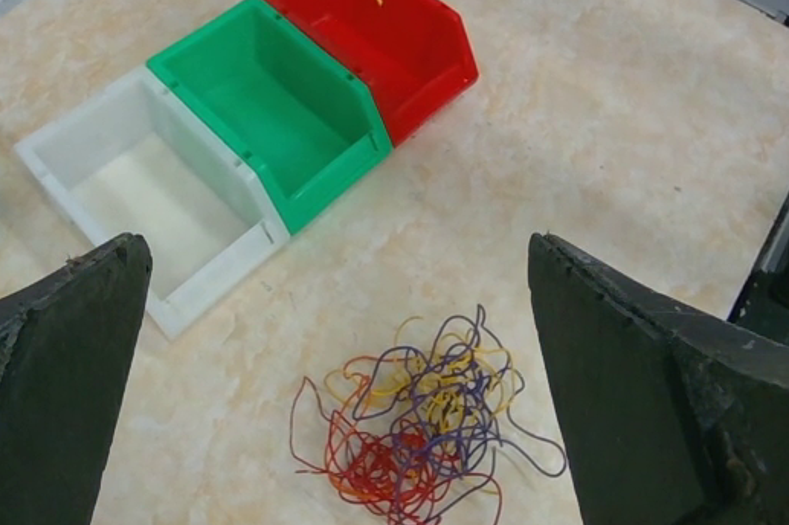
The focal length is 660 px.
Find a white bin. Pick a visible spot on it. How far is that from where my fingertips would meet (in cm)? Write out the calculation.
Where the fingertips would meet: pixel (335, 252), depth ~ 14.9 cm
White bin: pixel (138, 173), depth ~ 57.3 cm
Forward = object depth - fingertip depth = 57.3 - 14.9 = 42.4 cm
Right of the fingertips ~ -17.2 cm
Down from the fingertips ~ -1.3 cm
Total distance = sqrt(forward**2 + right**2 + down**2) = sqrt(42.4**2 + (-17.2)**2 + (-1.3)**2) = 45.8 cm
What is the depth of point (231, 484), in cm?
45.7
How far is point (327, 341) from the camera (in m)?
0.513
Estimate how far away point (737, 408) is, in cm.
7.1
